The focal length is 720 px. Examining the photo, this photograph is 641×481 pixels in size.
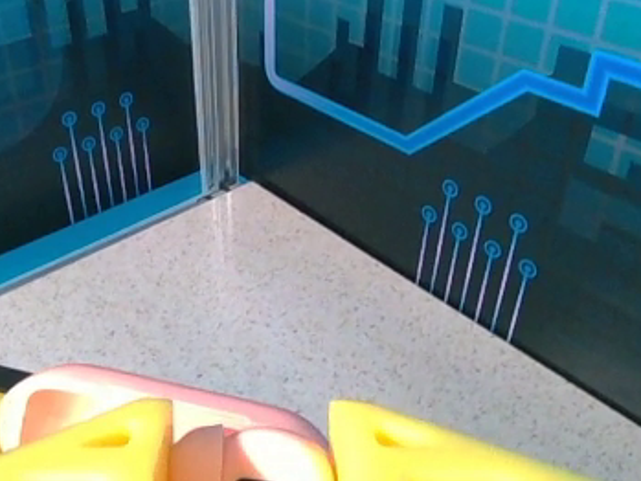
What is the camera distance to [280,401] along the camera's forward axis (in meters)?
0.640

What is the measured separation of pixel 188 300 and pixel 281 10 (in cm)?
32.7

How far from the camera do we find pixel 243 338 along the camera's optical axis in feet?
2.291

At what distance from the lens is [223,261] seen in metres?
0.789

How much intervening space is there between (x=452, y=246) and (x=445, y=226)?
2.1 centimetres

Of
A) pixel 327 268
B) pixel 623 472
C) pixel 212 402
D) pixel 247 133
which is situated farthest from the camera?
pixel 247 133

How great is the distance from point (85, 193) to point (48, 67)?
0.170 m

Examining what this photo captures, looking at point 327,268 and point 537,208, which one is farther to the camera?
point 327,268

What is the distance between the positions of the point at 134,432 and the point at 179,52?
808 mm

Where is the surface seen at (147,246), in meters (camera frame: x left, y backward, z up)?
(0.195, -0.803, -0.007)

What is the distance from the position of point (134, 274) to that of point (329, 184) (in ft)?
0.787

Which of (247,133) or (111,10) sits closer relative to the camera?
(111,10)

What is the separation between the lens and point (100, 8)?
0.734 meters

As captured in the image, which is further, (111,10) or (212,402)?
(111,10)

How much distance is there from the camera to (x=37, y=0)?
681 millimetres

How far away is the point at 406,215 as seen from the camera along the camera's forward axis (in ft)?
2.473

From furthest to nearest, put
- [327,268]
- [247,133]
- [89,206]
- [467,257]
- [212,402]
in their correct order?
[247,133] > [89,206] > [327,268] > [467,257] > [212,402]

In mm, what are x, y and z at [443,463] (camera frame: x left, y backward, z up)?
(-12, -76, -22)

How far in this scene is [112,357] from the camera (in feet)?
2.192

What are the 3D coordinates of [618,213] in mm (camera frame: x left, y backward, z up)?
(-229, -585, 22)

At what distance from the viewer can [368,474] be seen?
2.89 inches

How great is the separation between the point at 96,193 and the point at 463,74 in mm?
460

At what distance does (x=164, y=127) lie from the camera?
874 millimetres
